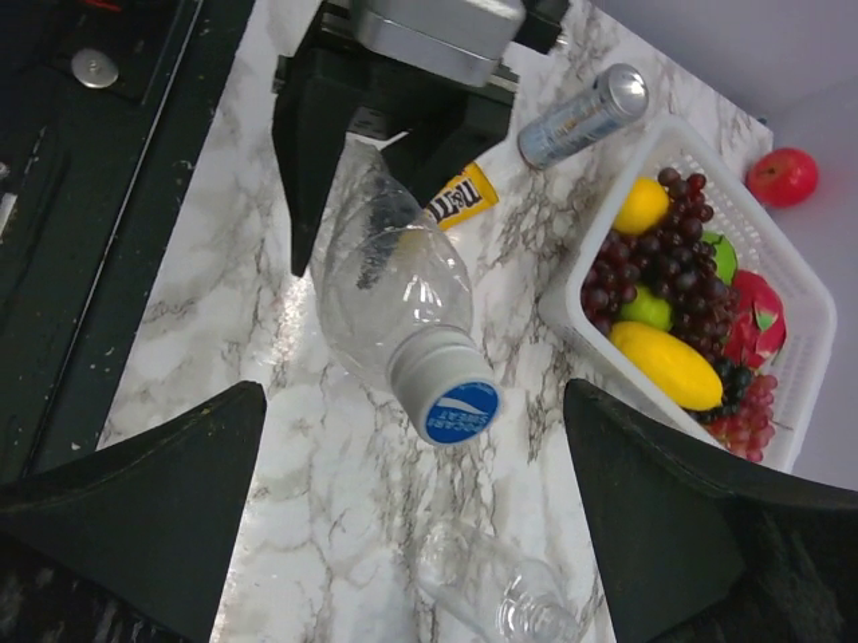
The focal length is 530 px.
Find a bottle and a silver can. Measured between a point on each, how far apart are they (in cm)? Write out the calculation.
Bottle: pixel (392, 281), depth: about 19.3 cm
Silver can: pixel (614, 101), depth: about 44.7 cm
Difference across the image: about 24.5 cm
Depth difference = 44.7 - 19.3 = 25.4 cm
Distance = sqrt(difference across the image^2 + depth difference^2) = sqrt(24.5^2 + 25.4^2) = 35.3 cm
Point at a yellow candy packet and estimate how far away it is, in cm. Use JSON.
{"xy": [469, 194], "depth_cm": 51.3}
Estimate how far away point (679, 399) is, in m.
0.493
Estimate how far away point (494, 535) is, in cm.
51.2
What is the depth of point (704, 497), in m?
0.072
